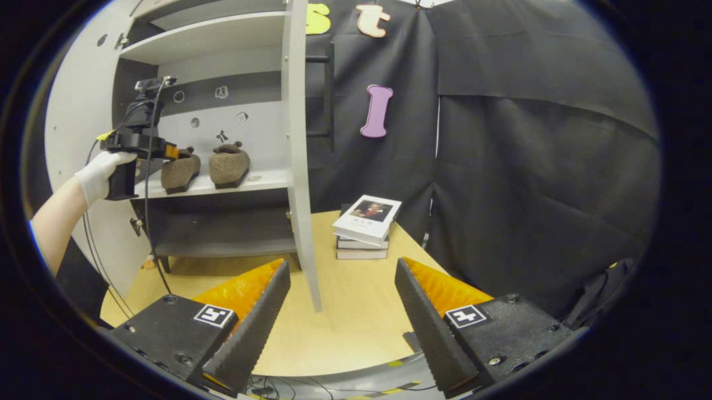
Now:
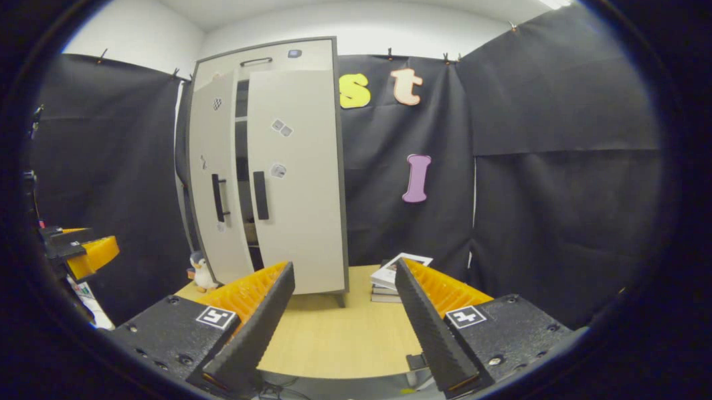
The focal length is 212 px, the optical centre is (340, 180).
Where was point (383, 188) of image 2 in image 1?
[338, 119]
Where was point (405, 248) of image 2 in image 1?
[364, 190]
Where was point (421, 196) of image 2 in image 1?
[381, 131]
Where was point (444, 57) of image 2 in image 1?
[416, 2]
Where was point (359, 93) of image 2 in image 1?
[318, 21]
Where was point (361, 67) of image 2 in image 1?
out of view
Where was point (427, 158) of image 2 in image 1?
[388, 91]
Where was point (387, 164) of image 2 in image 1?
[345, 93]
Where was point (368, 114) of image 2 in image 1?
[325, 42]
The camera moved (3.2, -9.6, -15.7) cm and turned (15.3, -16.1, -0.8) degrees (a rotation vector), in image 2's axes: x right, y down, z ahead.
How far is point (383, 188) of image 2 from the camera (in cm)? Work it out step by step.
In image 1: (338, 119)
Lens distortion: too large to triangulate
Depth by eye ~ 113.8 cm
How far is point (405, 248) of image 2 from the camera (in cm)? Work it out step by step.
In image 1: (364, 190)
Lens distortion: too large to triangulate
Depth by eye ~ 113.8 cm
